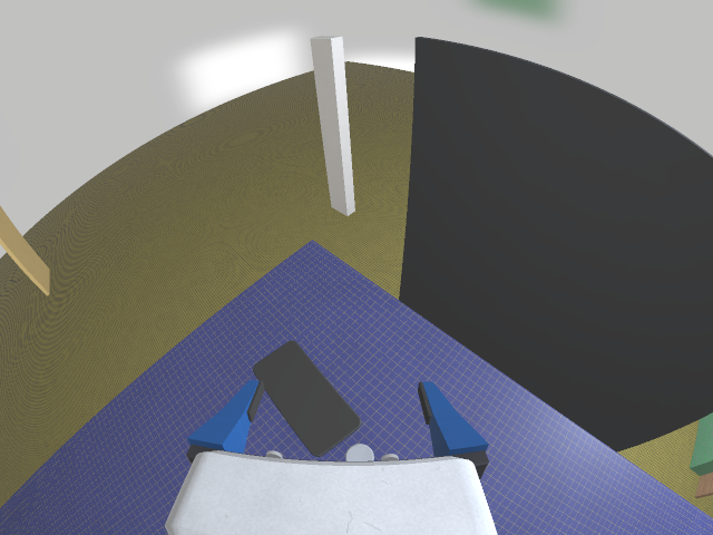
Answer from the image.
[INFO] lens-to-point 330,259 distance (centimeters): 51.6
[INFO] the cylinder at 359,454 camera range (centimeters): 29.9
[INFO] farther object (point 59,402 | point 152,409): point 59,402
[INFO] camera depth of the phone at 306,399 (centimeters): 35.6
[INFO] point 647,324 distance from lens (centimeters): 41.9
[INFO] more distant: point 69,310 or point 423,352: point 69,310
